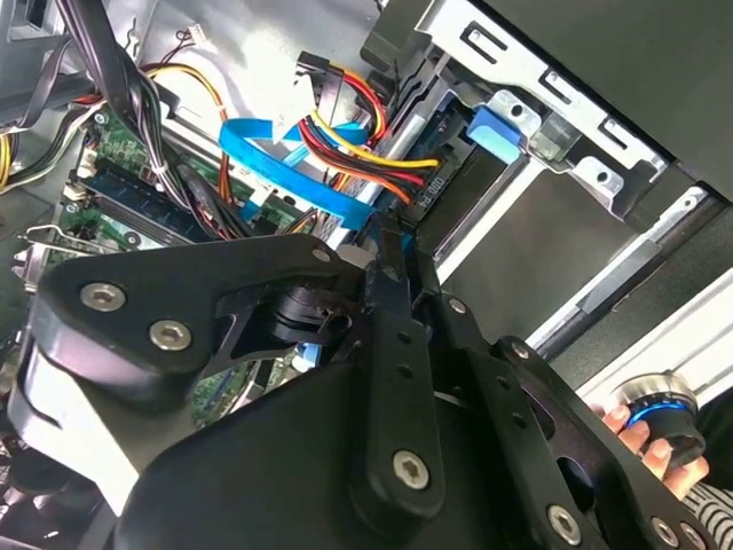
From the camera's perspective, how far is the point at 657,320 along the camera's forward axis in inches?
5.95

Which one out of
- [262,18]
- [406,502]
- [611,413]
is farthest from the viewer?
[611,413]

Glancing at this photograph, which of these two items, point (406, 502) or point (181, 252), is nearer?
point (406, 502)

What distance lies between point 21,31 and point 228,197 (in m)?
0.112

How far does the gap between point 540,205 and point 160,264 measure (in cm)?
21.7

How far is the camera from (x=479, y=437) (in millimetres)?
83

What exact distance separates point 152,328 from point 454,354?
6.5 cm

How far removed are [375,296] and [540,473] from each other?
0.051 metres

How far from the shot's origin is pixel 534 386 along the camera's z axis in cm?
10.8

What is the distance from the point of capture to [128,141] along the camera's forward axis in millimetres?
288

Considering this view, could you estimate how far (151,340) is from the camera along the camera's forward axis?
6.7 centimetres

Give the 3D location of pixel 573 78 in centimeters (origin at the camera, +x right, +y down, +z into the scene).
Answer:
(5.5, -5.1, 11.8)

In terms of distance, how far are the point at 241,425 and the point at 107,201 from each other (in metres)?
0.277

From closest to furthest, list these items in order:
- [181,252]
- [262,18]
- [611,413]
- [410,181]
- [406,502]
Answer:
[406,502]
[181,252]
[410,181]
[262,18]
[611,413]

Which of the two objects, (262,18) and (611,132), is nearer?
(611,132)

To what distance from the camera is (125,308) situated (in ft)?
0.228

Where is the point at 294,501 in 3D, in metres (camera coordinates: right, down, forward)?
(-0.009, 0.030, 0.059)

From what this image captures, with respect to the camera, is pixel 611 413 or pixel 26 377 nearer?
pixel 26 377

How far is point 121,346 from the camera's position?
0.064 metres

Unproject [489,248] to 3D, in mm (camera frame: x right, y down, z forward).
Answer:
(78, -15, 283)

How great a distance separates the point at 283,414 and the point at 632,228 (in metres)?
0.127

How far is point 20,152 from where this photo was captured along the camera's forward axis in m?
0.298

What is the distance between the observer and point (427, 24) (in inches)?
4.51
